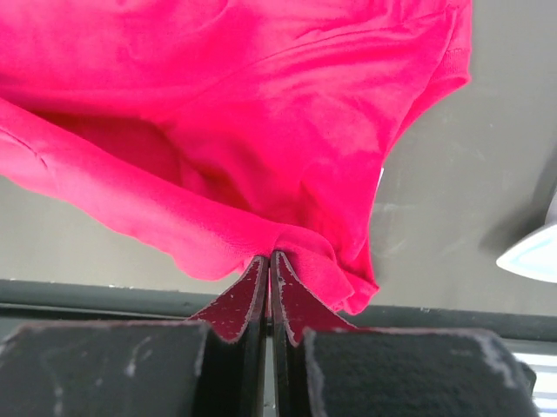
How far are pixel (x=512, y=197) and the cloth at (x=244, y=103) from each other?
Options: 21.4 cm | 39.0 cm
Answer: 21.4 cm
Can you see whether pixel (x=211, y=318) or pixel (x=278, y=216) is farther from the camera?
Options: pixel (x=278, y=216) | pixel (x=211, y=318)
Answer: pixel (x=278, y=216)
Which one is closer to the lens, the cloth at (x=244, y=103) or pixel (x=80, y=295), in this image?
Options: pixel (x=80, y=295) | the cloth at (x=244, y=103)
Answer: the cloth at (x=244, y=103)
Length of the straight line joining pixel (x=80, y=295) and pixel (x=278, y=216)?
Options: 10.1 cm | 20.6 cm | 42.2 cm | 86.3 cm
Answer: 20.6 cm
